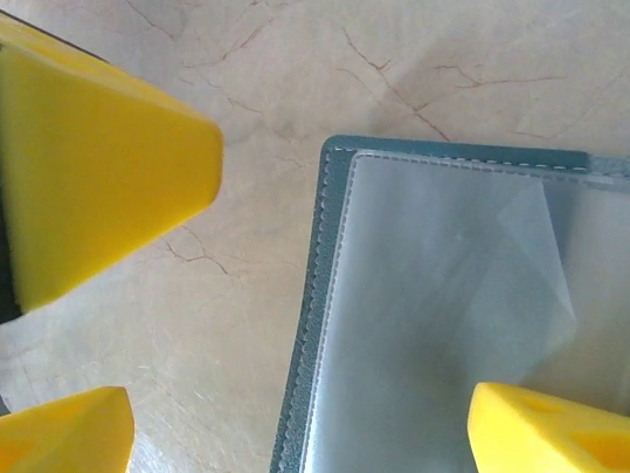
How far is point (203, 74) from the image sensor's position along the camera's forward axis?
0.488 ft

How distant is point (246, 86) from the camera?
0.454 ft

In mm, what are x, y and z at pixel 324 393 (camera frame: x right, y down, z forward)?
(2, 42, 122)

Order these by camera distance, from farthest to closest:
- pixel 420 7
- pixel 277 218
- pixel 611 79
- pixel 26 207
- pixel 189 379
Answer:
pixel 189 379 > pixel 277 218 > pixel 420 7 > pixel 611 79 > pixel 26 207

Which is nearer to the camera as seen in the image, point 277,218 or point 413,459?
point 413,459

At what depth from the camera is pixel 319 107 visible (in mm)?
123

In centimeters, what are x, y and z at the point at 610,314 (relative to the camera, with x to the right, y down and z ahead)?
(5.4, 1.4, 8.6)

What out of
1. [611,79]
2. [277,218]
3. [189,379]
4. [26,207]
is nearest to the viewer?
[26,207]

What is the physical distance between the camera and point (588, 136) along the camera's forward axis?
0.289 ft

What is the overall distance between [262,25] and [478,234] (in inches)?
3.43

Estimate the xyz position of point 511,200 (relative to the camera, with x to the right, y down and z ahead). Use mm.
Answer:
(39, -7, 94)

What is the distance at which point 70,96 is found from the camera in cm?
5.9

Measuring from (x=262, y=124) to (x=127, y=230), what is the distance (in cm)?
7.2

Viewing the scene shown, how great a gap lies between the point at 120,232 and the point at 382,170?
6.3 cm

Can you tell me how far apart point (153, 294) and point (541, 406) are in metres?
0.134

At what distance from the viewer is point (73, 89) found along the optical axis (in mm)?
59

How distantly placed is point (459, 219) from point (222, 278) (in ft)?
0.260

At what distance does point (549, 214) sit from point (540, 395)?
0.034 metres

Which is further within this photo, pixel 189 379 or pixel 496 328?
pixel 189 379

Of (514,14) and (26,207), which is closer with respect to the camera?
(26,207)

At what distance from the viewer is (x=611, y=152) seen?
0.282 feet

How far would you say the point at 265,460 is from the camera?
139 mm

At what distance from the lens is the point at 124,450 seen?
0.089m
